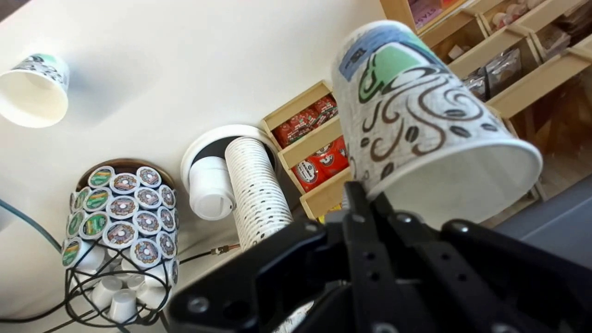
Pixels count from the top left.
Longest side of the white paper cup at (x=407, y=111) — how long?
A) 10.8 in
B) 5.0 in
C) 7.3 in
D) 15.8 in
B
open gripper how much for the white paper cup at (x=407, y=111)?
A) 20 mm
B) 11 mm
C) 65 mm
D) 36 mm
C
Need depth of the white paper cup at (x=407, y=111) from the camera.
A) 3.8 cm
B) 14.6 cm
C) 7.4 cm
B
